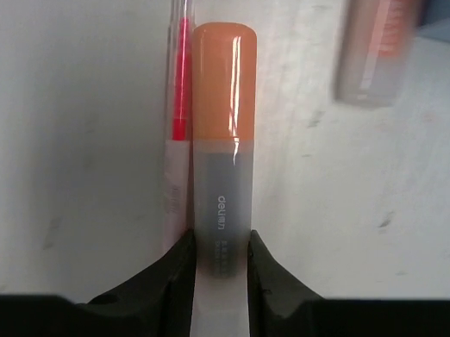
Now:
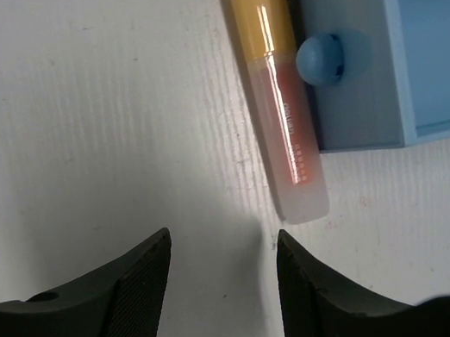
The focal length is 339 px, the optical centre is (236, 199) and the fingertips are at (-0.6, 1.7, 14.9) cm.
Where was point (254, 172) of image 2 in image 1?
[330, 27]
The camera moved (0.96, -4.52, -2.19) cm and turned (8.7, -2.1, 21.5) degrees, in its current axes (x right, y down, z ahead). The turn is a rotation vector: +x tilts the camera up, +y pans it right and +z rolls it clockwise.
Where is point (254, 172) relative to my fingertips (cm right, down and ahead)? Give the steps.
Match in image 1: (330, 27)
Lens distortion: small
With the camera's turn undone = (330, 27) rotated by (-8.7, 2.1, -21.5) degrees = (280, 63)
Parallax in y = 63 - 172 = -109 px
Pixels from centre = 63 - 199 = -136 px
Depth = (focal length · move down - pixels from centre · move ahead) / parallax = (339 · (-4.52) - (-136) · (-2.19)) / (-109) = (-1532.28 - 297.84) / (-109) = -1830.12 / (-109) = 16.8 cm
Right of the camera = (x - centre x) · depth / focal length = (254 - 236) · 16.8 / 339 = 0.9 cm
Down from the camera = (y - centre y) · depth / focal length = (172 - 199) · 16.8 / 339 = -1.3 cm
Offset = (right, down, depth) - fingertips = (0.9, -1.3, 16.8) - (-0.6, 1.7, 14.9) = (1.5, -3.0, 1.9) cm
Between the fingers? no
